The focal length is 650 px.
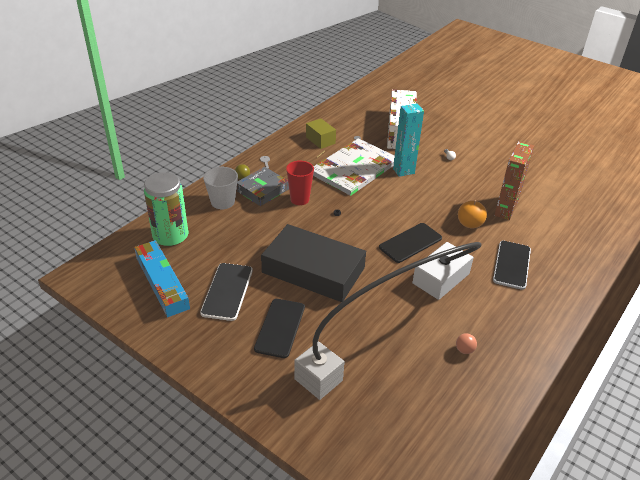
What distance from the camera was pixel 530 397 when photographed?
3.909 ft

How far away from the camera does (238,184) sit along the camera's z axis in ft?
5.31

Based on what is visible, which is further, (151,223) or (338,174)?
(338,174)

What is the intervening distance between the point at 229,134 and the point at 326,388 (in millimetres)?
2608

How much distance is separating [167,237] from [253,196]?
0.25m

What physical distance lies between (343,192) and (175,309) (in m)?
0.55

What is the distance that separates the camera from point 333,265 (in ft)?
4.48

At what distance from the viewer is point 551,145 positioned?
1.84 metres

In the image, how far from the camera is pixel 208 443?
2146 millimetres

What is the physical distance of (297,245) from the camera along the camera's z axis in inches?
55.54

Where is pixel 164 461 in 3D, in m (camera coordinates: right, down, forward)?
(-0.501, 0.714, 2.093)

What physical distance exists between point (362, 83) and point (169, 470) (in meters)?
1.38

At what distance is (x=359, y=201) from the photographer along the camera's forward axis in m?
1.62

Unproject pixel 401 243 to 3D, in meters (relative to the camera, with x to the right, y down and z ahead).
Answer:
(0.187, 0.008, 1.494)

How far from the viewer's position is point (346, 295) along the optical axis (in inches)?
53.94

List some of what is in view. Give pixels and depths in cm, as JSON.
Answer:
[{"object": "jar", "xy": [166, 208], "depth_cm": 140.2}]

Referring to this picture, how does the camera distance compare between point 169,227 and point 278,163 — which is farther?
point 278,163

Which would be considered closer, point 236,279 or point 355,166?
point 236,279
